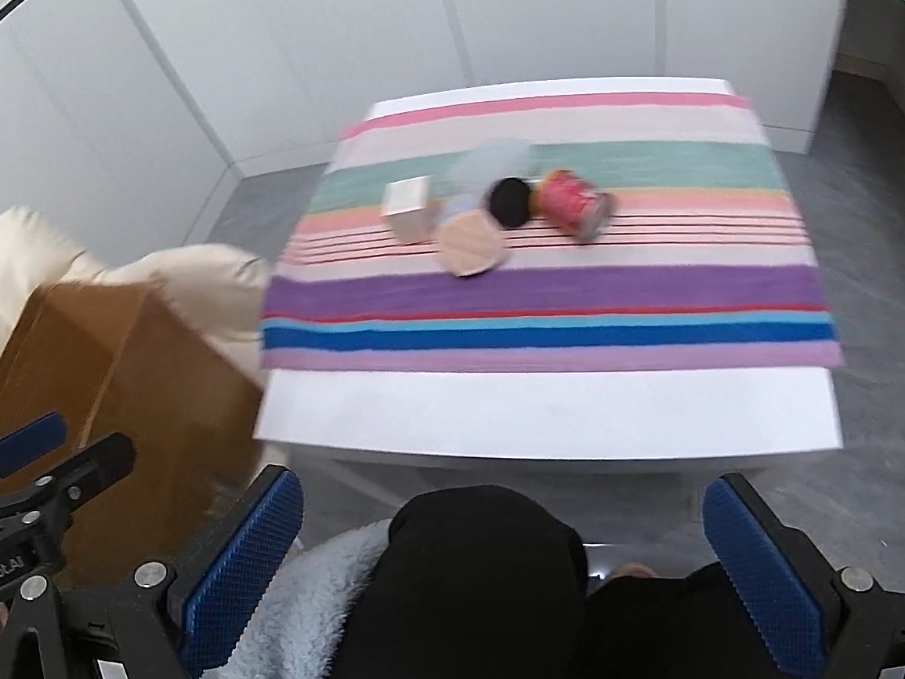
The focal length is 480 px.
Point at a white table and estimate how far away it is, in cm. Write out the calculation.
Pixel: (545, 409)
Edges: (548, 373), (549, 461)
Span in pixels = √((549 - 548)² + (461 - 373)²) = 88 px
Actual span ≈ 7.6 cm
Distance = focal length × actual span / span in pixels = 480 × 7.6 / 88 = 41.5 cm
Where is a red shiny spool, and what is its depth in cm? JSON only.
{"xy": [574, 203], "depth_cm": 44.1}
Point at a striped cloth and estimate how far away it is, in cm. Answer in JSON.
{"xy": [553, 303], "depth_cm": 44.5}
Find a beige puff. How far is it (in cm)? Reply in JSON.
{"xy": [471, 245], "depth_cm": 46.7}
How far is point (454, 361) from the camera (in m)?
0.435
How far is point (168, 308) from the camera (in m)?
0.342
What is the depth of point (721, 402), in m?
0.371
